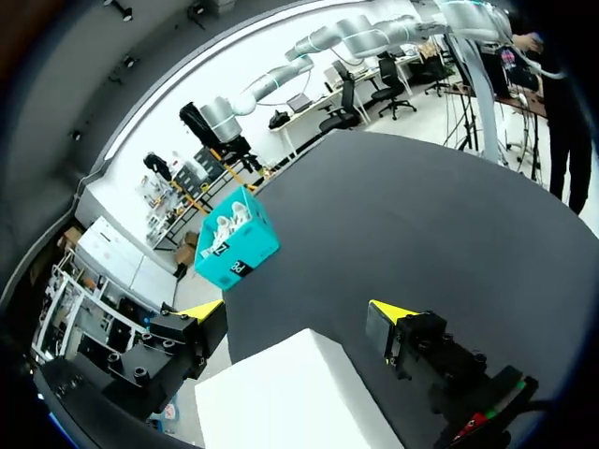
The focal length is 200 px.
Query: For this image, determine the depth of the point at [168, 210]. Use cm.
Result: Roughly 293.5 centimeters
Query: camera-to-point at [407, 253] minus camera-to-point at [420, 286] in cm?
Result: Roughly 6.5 centimeters
Query: Does the point at [208, 181] or the point at [383, 228] sit farther from the camera?
Result: The point at [208, 181]
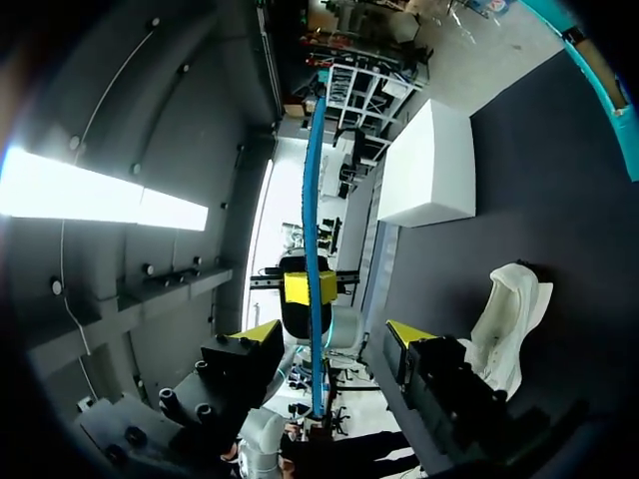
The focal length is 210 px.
Query: For this image, determine the depth of the point at [418, 288]. Use cm.
Result: Roughly 64.8 centimeters
Query: camera-to-point at [240, 282] minus camera-to-point at [427, 257] in cm?
Result: Roughly 407.4 centimeters
Query: Does the point at [372, 347] or the point at [201, 152] sit farther from the camera?
Result: The point at [201, 152]
